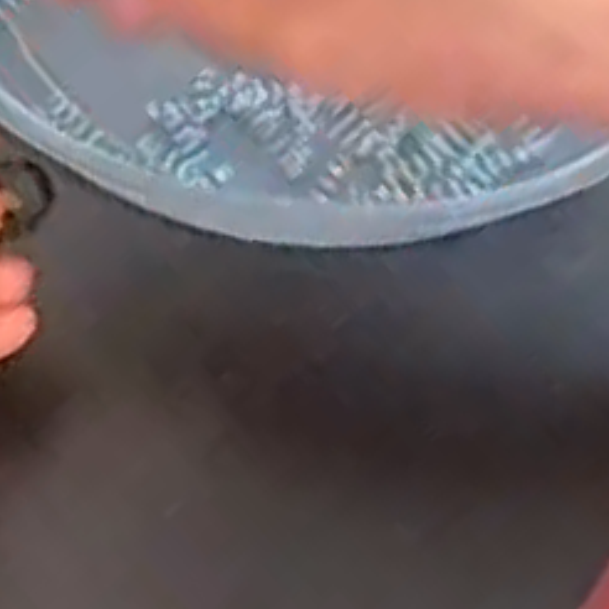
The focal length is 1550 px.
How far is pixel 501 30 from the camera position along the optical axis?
0.288 metres

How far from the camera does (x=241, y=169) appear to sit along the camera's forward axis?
1.301 ft

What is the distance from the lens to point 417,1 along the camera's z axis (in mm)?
284

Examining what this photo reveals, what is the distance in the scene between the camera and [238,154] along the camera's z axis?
0.398 meters
